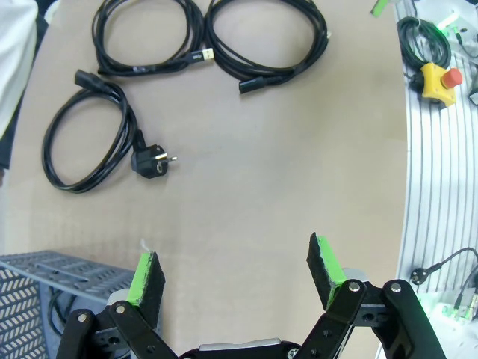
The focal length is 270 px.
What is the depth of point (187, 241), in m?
0.317
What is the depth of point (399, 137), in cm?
32.8
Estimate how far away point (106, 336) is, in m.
0.083
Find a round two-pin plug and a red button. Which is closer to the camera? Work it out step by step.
Round two-pin plug: at (149, 161), depth ≈ 29.3 cm
Red button: at (452, 78), depth ≈ 38.6 cm
Depths: 29.3 < 38.6
Closer to the camera: round two-pin plug
